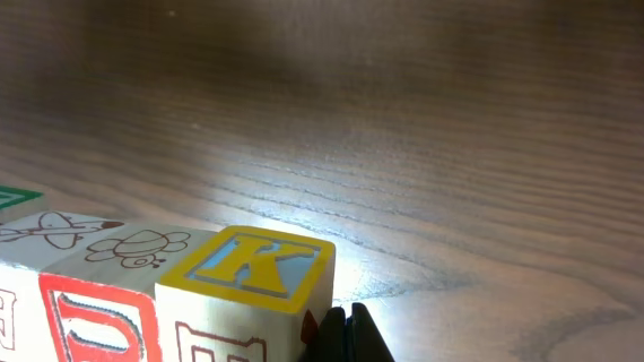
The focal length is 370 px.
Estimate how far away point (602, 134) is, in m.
0.174
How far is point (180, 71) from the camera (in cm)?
19.7
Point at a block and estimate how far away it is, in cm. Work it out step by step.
Pixel: (252, 284)
Opposite edges: (157, 316), (323, 316)
Apparent size = 323 - 157 = 166 px
Real size ≈ 3.6 cm
Depth = focal length · real size / apparent size = 370 · 3.6 / 166 = 8.0 cm
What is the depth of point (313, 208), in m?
0.202
